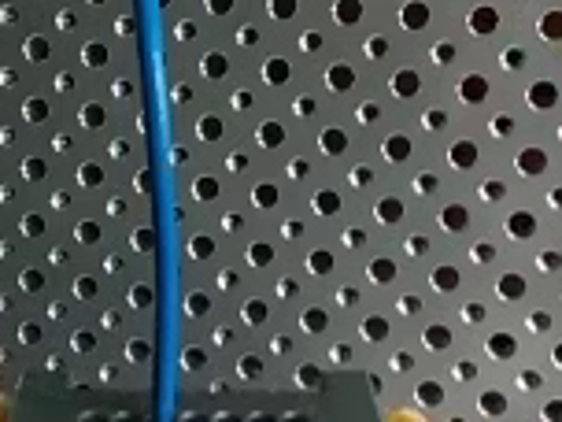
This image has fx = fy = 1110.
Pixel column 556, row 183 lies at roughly 0.35 m from the camera.
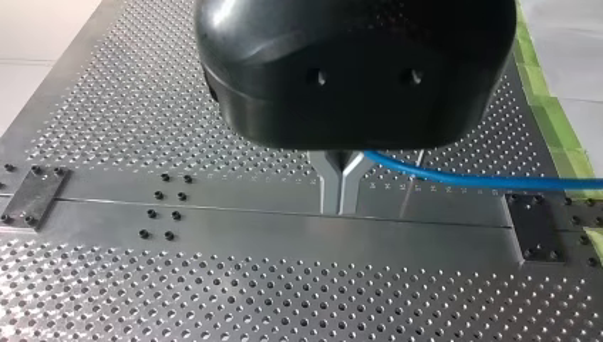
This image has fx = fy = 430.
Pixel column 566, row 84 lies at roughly 0.73 m from the camera.
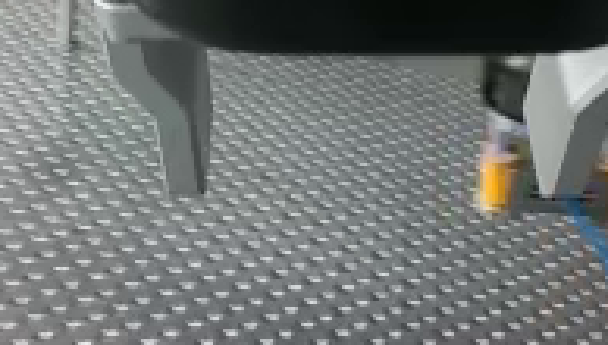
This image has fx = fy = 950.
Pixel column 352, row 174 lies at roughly 0.67 m from the camera.
